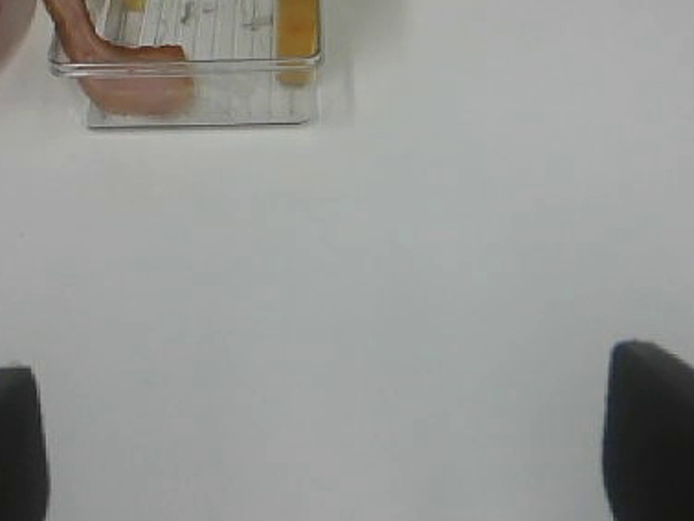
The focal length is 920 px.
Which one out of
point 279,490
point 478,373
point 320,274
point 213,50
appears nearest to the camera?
point 279,490

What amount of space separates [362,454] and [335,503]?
2.2 centimetres

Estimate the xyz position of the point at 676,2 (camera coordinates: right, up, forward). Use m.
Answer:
(0.189, 0.148, 0.526)

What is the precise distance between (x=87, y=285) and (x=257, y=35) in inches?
7.12

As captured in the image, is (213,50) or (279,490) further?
(213,50)

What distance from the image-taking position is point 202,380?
385 mm

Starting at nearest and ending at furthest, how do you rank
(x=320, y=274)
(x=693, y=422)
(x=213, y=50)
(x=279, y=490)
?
(x=693, y=422) < (x=279, y=490) < (x=320, y=274) < (x=213, y=50)

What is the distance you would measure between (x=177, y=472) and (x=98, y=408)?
0.146ft

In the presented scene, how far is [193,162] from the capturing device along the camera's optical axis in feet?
1.491

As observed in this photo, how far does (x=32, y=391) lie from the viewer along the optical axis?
11.5 cm

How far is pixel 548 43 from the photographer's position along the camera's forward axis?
50.6 centimetres

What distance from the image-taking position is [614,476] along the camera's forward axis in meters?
0.122

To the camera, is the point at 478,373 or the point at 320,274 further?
the point at 320,274

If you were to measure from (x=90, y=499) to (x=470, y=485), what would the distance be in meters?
0.144

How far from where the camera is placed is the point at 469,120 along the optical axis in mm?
471

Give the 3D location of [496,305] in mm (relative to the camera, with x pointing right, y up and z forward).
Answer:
(65, -19, 407)

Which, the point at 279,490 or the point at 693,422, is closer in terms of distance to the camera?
the point at 693,422

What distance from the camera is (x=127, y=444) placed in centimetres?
36.9

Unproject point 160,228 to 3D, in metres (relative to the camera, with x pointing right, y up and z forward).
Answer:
(-0.088, 0.015, 0.431)

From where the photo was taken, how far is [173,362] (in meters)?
0.389

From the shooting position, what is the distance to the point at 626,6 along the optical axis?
1.717ft

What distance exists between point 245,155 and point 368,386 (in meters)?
0.141

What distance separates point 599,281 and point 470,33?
171 mm
